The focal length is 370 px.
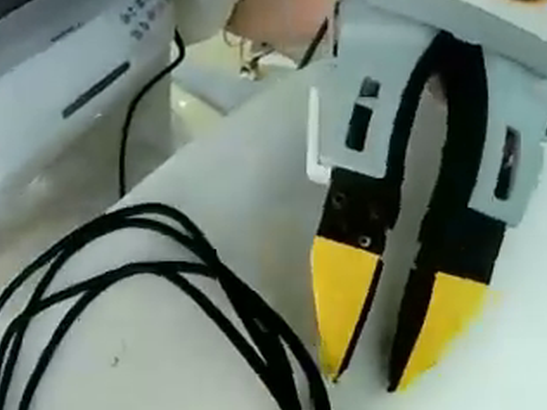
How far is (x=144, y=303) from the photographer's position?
145mm

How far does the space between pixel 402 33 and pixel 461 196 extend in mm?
58

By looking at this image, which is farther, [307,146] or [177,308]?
[307,146]

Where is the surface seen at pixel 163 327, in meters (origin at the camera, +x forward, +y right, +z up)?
(0.139, -0.046, -0.048)

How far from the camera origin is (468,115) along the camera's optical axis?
11.6 cm

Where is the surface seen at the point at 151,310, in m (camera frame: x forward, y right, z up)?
(0.143, -0.052, -0.042)

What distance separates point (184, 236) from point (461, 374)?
0.425ft

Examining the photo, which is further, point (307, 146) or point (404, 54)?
point (307, 146)

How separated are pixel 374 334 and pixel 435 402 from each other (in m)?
0.036

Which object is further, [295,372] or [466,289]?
[295,372]

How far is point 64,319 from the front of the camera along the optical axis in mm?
142

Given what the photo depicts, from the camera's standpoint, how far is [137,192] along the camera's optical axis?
17.7 centimetres

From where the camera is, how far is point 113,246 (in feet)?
0.529

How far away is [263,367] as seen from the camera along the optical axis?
0.127m

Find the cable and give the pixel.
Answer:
[42,350]

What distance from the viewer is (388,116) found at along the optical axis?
0.356 feet

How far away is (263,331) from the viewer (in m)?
0.133

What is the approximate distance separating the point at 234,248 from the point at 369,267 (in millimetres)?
67
